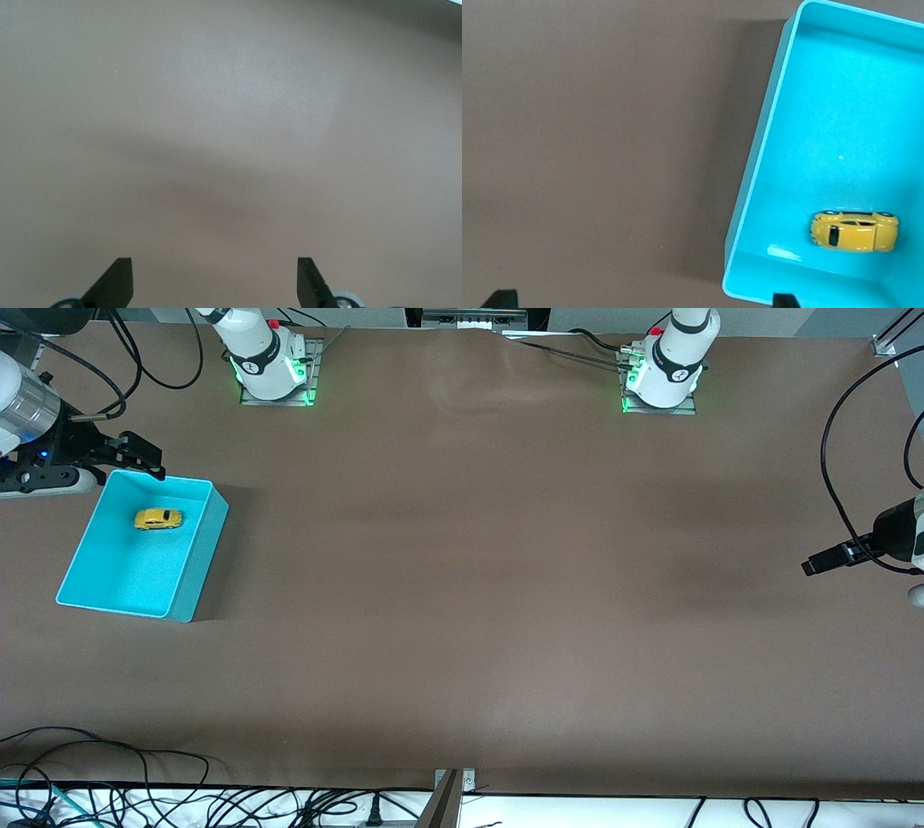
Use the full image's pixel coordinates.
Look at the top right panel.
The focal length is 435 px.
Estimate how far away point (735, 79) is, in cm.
52.3
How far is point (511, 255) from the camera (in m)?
0.580
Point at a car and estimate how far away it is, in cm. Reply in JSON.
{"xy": [854, 231], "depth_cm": 51.4}
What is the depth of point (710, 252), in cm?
56.8
